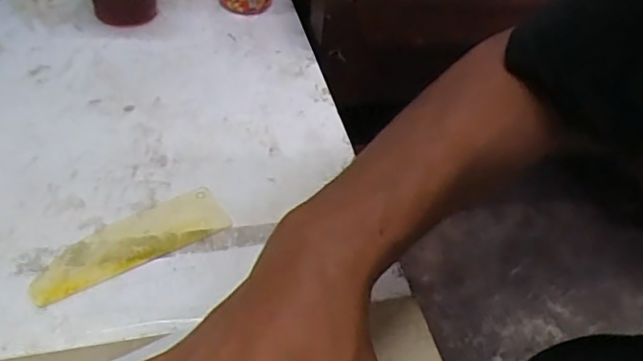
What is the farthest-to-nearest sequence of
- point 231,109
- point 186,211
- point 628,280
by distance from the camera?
point 628,280 > point 231,109 > point 186,211

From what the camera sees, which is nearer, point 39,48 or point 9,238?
point 9,238

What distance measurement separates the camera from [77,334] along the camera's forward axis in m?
0.312

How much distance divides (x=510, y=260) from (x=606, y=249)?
0.246m

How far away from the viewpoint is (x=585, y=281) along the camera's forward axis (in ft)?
4.294

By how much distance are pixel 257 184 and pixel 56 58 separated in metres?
0.250

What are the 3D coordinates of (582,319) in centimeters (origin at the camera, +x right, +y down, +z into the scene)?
(55.9, 29.8, 121.6)

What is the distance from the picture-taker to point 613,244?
1398 millimetres

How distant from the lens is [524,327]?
1.192 metres

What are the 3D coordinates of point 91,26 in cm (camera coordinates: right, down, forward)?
(-22.7, -15.2, 56.5)

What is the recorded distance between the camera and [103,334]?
314 millimetres

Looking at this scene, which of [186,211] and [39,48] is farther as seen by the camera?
[39,48]

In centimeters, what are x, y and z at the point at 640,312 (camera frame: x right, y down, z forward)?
(69.4, 28.7, 123.4)

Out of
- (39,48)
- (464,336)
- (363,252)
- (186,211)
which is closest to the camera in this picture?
(363,252)

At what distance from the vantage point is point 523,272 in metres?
1.299

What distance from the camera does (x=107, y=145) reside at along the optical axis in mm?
429

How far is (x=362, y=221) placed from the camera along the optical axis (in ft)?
0.845

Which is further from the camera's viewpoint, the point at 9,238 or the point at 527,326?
the point at 527,326

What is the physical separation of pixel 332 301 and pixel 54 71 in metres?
0.386

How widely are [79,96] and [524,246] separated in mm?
1167

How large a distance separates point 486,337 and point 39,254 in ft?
3.283

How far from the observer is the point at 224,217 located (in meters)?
0.385

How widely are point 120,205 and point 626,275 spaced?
1.276 m
